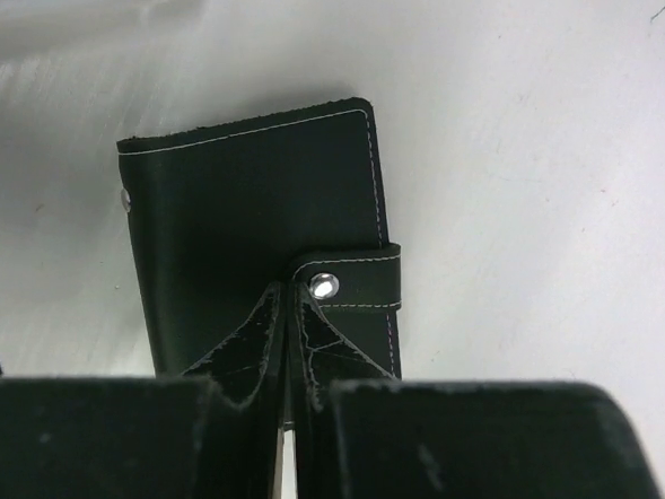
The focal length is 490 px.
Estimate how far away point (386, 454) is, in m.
0.031
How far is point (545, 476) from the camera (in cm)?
3.0
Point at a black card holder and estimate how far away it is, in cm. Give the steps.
Pixel: (259, 207)
Opposite edges: (139, 279), (387, 235)
Span in the image = √((387 - 139)² + (279 - 235)²) = 252 px
True span ≈ 7.7 cm
Depth = focal length × true span / span in the image = 490 × 7.7 / 252 = 15.0 cm
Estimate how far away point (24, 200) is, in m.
0.134
